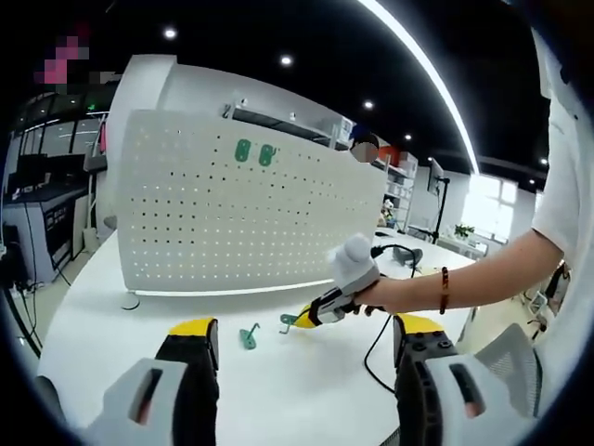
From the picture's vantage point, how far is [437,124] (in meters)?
2.87

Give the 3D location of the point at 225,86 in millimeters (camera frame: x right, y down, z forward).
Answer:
(-1098, -2026, 2141)

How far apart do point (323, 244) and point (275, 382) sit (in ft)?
1.22

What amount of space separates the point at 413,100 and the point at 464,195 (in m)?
3.28

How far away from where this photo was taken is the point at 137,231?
10.90 inches

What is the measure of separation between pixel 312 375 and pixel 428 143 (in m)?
5.24

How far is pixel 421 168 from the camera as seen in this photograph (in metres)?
4.75

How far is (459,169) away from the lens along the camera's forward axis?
398.4cm

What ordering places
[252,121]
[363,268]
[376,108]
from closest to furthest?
1. [363,268]
2. [252,121]
3. [376,108]

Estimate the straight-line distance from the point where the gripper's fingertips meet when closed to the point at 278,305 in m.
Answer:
0.33

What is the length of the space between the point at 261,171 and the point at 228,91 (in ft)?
9.06

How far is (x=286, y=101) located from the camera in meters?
2.71

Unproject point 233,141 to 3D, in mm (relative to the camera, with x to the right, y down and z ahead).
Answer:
(-131, -163, 333)

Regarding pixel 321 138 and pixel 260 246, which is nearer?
pixel 260 246

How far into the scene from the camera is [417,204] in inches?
186.87

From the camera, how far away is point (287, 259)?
480 millimetres

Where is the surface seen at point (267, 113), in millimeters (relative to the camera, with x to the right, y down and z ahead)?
(-420, -1389, 2092)

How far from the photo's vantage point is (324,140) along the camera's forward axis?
291.1 cm

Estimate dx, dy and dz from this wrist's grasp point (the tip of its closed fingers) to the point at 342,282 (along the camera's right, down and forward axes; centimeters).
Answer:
(6.0, 2.8, 14.9)

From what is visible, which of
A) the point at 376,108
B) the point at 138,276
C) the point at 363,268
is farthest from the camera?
the point at 376,108

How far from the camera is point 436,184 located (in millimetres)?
1799

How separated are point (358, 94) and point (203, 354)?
12.453 feet

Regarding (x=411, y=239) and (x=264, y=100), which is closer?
(x=411, y=239)

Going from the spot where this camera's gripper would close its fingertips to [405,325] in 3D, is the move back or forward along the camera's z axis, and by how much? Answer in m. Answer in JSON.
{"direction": "back", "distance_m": 0.038}

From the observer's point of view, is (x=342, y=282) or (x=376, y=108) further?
(x=376, y=108)

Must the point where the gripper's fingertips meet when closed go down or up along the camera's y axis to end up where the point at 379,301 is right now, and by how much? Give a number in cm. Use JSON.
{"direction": "down", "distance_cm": 5.8}

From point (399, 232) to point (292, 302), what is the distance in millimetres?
1824
